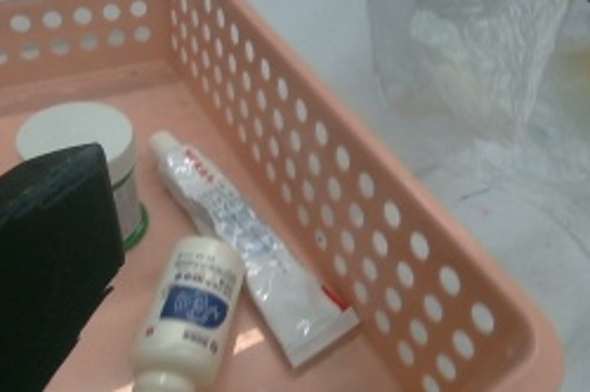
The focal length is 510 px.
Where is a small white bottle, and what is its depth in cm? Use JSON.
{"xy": [182, 348], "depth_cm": 16.9}
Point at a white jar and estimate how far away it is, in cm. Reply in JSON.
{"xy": [74, 123], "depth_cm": 19.5}
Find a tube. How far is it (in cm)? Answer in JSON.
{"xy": [307, 317], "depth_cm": 20.5}
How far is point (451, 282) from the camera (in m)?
0.157
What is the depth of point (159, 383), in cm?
16.4
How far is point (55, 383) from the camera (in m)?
0.181
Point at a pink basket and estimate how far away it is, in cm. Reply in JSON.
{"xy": [140, 36], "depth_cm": 30.0}
